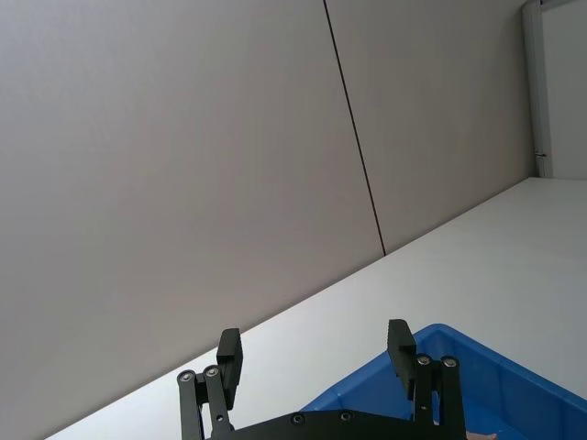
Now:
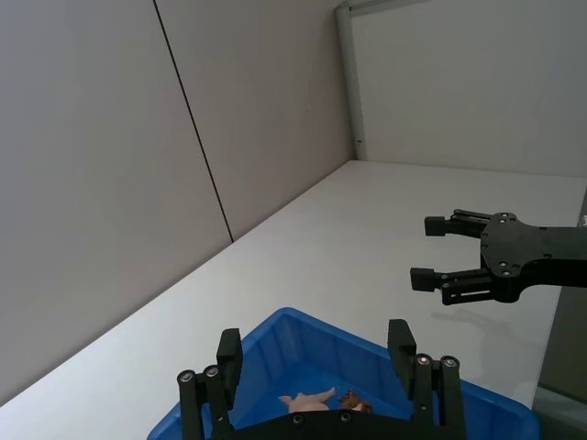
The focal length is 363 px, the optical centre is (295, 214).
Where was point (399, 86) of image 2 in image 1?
out of view
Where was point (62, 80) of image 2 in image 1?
[247, 95]
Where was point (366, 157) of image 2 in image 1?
[551, 174]
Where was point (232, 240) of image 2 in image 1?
[384, 253]
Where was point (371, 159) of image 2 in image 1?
[557, 176]
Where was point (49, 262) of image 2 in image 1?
[222, 251]
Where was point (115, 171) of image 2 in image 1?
[281, 175]
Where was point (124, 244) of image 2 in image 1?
[283, 243]
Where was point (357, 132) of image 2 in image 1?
[541, 144]
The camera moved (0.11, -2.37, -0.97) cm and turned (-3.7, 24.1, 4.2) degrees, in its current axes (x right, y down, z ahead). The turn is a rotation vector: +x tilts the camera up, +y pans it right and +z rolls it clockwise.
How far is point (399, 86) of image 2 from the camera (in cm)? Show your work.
Match in image 1: out of view, so can't triangulate
Estimated depth: about 77.4 cm
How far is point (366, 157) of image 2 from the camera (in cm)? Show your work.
Match in image 1: (551, 174)
Lens distortion: small
Without the rotation = (551, 174) rotated by (3.7, -24.1, -4.2) degrees = (364, 148)
Disparity in y = 148 - 157 = -9 px, too small to triangulate
Estimated depth: about 90.5 cm
